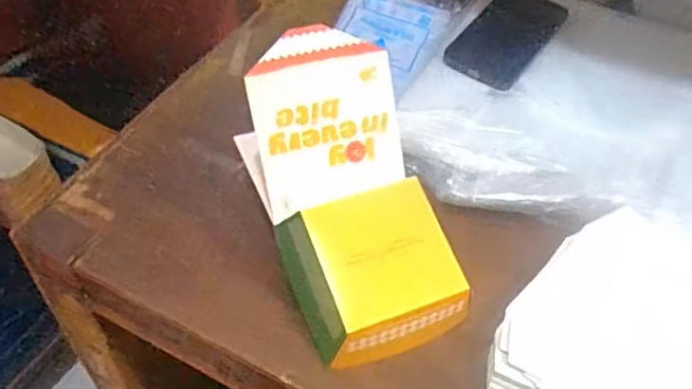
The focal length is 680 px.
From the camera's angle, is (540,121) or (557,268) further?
(540,121)

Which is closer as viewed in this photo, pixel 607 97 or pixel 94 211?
pixel 94 211

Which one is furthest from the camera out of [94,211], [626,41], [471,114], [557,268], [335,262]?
[626,41]

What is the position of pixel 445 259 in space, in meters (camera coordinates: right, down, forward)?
(0.066, 0.043, 0.449)

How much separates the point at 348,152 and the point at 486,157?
5.02 inches

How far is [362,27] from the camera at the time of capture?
0.670 m

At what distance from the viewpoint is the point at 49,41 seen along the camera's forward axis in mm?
1221

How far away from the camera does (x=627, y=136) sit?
1.969ft

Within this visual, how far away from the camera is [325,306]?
17.23 inches

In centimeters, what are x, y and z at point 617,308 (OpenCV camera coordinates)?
(19.1, 8.0, 47.6)

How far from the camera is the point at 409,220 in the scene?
1.503 feet

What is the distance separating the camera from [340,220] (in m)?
0.453

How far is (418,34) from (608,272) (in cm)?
30.3

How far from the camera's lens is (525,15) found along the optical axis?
0.675 meters

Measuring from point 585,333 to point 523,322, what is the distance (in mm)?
44

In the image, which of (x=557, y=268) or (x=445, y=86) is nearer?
(x=557, y=268)

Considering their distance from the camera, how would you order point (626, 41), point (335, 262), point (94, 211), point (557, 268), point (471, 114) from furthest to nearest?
point (626, 41) → point (471, 114) → point (94, 211) → point (557, 268) → point (335, 262)

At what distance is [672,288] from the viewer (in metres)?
0.485

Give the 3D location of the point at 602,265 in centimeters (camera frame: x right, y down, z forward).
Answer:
(18.7, 5.1, 49.4)

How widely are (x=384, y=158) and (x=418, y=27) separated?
8.58 inches

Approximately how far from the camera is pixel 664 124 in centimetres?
60.9

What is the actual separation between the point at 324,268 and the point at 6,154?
0.993 m

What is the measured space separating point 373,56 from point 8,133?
3.117ft
